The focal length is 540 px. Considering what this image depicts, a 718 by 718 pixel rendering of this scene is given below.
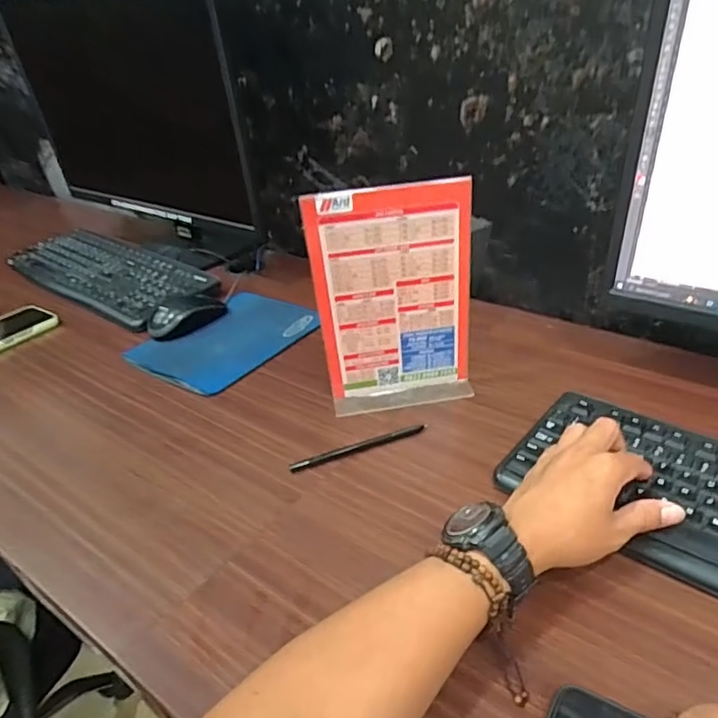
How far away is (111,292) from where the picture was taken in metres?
0.881

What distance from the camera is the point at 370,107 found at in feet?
2.616

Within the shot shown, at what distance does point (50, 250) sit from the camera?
1.065 meters

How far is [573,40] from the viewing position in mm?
596

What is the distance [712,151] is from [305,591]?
0.482 meters

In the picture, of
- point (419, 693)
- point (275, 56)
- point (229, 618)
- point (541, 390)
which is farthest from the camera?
point (275, 56)

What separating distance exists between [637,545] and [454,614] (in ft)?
0.560

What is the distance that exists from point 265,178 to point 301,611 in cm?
78.4

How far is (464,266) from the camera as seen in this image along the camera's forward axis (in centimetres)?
54.0

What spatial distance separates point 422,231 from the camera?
1.699ft

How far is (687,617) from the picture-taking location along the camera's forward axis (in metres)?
0.325

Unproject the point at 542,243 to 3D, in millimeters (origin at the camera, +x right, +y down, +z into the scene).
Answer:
(239, -140, 711)

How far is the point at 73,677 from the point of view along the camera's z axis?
99.2 centimetres

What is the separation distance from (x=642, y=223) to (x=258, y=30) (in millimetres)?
623

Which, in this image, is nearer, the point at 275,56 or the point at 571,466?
the point at 571,466

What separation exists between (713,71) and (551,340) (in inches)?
11.47

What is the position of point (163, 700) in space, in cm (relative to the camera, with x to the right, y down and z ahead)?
(-12.5, 22.2, 33.2)

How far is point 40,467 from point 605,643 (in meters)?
0.545

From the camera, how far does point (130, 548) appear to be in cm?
45.6

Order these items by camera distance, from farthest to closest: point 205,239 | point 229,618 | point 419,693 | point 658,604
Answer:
point 205,239 → point 229,618 → point 658,604 → point 419,693

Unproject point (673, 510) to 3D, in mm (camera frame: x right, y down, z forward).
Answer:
(230, 112, 364)

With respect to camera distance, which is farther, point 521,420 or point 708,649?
point 521,420
